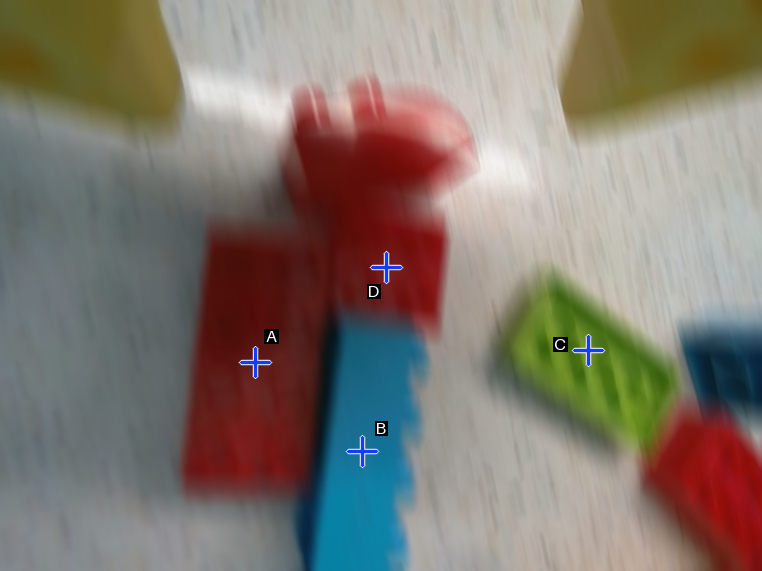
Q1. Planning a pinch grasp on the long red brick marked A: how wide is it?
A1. I'd put it at 30 millimetres.

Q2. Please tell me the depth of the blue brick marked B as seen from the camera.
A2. Looks like 111 millimetres.

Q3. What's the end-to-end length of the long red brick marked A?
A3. Probably 63 millimetres.

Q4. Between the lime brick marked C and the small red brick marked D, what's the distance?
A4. Best guess: 77 millimetres.

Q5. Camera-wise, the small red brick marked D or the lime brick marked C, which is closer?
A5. That would be the small red brick.

